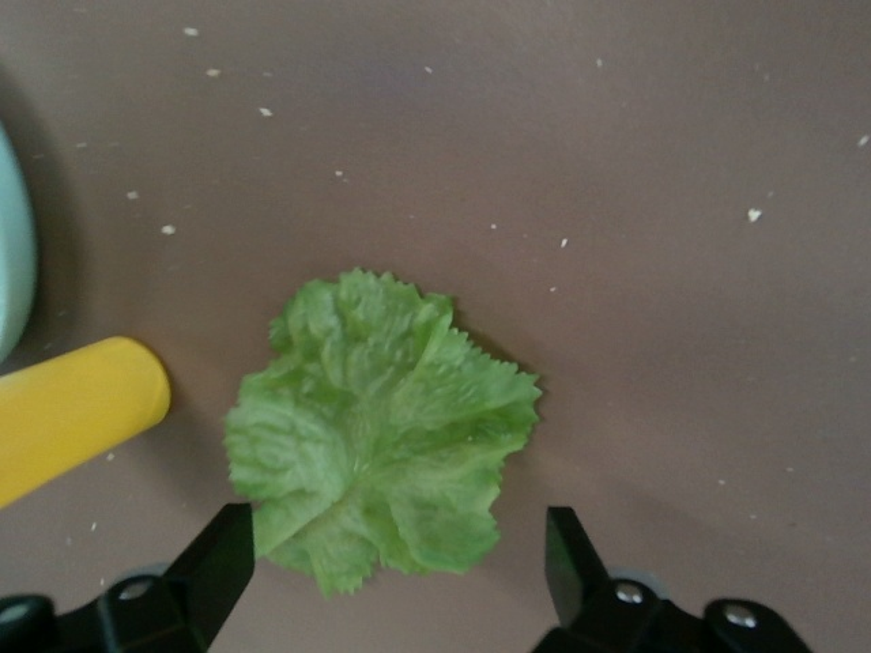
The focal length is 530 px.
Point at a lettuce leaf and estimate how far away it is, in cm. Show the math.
Position in the image: (370, 441)
Endpoints: (244, 380), (495, 495)
Size in the image = √((495 - 244)² + (495 - 380)²) = 276 px
Real size ≈ 11.1 cm
Distance from the camera = focal length · real size / size in the image = 530 · 11.1 / 276 = 21.3 cm
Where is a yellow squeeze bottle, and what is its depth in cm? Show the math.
Position in the image: (86, 400)
Endpoints: (42, 364), (92, 456)
Size in the image = √((92 - 42)² + (456 - 364)²) = 105 px
Real size ≈ 4.4 cm
Distance from the camera = focal length · real size / size in the image = 530 · 4.4 / 105 = 22.2 cm
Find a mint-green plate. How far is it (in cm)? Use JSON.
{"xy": [17, 221], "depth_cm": 22.7}
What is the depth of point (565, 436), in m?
0.185
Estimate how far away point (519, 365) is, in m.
0.184
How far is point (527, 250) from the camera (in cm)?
17.1
